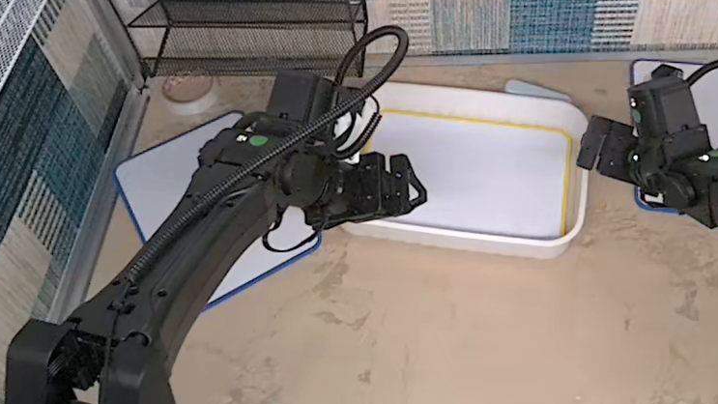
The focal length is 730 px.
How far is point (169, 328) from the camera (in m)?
0.481
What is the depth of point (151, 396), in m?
0.441
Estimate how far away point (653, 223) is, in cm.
103.1
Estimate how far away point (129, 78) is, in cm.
125.0
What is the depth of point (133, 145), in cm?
114.3
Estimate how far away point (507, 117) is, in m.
1.131
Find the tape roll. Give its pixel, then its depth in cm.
(189, 94), 118.5 cm
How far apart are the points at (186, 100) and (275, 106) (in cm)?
55.5
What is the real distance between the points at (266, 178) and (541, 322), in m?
0.482
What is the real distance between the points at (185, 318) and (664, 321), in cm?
63.6
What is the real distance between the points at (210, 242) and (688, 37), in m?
0.955
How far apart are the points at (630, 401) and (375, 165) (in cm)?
42.4
